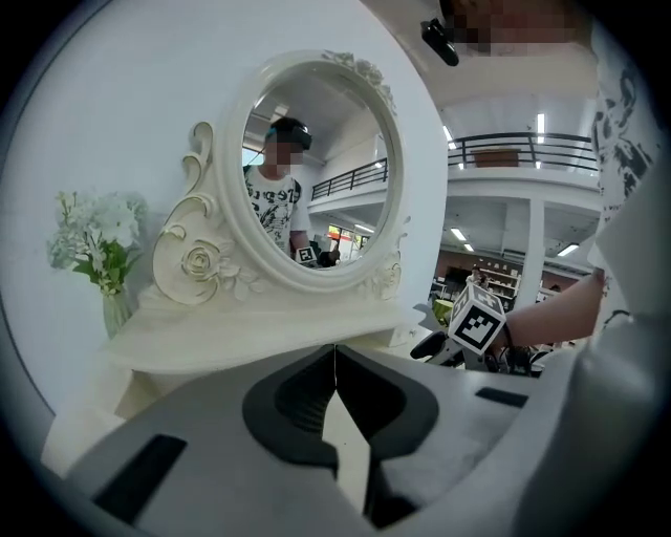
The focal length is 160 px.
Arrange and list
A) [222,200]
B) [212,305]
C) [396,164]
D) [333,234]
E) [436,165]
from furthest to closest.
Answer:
[333,234], [436,165], [396,164], [212,305], [222,200]

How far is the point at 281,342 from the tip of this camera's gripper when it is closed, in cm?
15.5

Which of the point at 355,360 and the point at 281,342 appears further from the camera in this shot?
the point at 281,342

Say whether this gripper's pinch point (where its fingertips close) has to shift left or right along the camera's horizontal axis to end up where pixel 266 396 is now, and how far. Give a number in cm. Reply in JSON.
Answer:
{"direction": "left", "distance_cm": 3.5}

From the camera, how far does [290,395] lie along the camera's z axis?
62 mm

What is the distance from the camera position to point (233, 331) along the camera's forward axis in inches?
8.49

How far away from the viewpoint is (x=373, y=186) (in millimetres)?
3654

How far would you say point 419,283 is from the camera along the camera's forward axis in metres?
0.790

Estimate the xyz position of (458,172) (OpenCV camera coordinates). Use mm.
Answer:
(2217, -1717, 2142)

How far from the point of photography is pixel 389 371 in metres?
0.069

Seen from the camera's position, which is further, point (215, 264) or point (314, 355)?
point (215, 264)

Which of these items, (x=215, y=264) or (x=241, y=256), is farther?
(x=241, y=256)

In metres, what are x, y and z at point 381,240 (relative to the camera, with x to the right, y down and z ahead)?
(0.144, -0.086, 0.471)

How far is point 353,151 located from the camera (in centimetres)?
409.3

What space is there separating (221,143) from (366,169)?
451.8 centimetres

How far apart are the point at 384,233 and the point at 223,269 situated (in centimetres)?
43.4

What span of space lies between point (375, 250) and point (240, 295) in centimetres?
37.1

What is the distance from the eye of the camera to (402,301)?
65.6 cm

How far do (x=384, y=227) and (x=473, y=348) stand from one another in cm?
40.4

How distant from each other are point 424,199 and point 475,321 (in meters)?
0.637

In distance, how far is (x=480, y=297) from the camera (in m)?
0.186

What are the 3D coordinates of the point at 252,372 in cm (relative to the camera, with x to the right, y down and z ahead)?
(-4.2, 5.3, 6.7)

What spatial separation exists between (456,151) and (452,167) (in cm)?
35.0

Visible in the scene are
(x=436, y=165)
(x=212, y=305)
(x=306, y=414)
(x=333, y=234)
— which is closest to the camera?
(x=306, y=414)

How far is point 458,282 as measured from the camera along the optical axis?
16.353 feet

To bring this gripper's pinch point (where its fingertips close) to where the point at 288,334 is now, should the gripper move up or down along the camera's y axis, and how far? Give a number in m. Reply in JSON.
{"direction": "down", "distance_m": 0.057}

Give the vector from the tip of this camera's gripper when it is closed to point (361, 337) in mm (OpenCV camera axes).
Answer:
(73, 153, 340)
